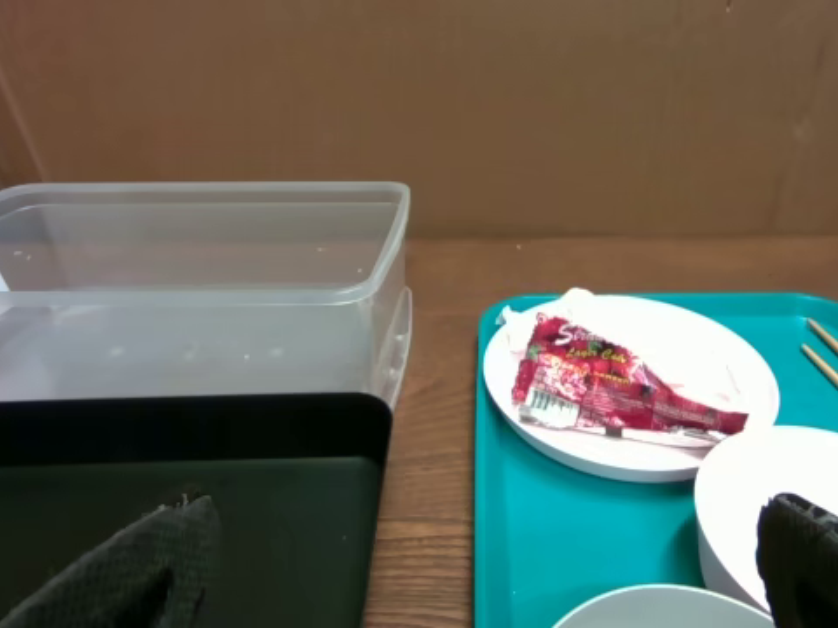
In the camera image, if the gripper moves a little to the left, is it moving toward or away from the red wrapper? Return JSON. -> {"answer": "away from"}
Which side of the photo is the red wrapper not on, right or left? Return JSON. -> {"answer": "left"}
